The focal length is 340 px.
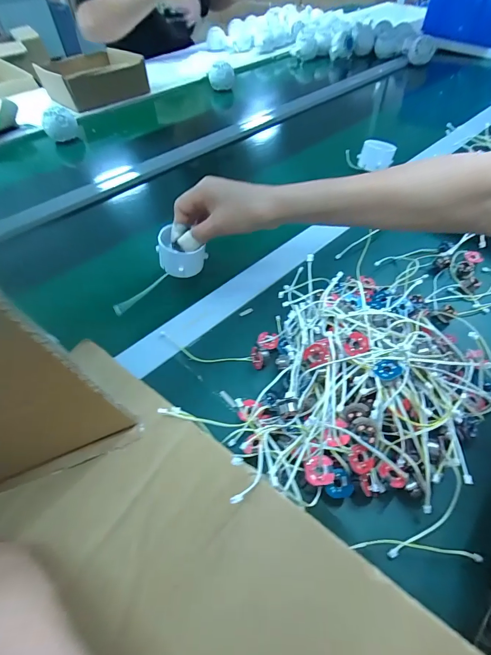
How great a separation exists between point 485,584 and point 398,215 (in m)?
0.29

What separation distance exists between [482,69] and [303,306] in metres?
1.26

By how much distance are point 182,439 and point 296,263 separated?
266mm

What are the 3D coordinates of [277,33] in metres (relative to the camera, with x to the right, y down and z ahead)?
(0.109, -1.002, 1.156)

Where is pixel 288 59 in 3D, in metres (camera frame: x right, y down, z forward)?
(0.135, -0.837, 1.060)

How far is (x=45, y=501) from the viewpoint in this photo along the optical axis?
0.724 ft

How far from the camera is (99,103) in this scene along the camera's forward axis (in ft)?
2.81

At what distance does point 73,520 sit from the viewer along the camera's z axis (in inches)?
8.38

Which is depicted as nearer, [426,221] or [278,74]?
[426,221]

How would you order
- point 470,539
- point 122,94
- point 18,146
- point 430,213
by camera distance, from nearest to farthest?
point 470,539, point 430,213, point 18,146, point 122,94

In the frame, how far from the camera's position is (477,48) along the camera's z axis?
1.01 m

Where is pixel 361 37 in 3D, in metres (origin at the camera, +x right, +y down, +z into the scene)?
(0.351, -0.878, 1.027)

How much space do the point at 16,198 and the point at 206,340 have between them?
2.127 feet

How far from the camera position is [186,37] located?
1.28 metres

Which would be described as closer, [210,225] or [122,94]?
[210,225]

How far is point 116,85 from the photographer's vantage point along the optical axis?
832 mm

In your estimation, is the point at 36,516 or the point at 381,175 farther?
the point at 381,175

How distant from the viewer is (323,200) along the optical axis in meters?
0.32

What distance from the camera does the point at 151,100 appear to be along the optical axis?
879 millimetres

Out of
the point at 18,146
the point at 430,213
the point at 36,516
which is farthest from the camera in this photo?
the point at 18,146

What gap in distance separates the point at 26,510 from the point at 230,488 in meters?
0.14

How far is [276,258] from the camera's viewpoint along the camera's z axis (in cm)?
42.2

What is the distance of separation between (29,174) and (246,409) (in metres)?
0.76
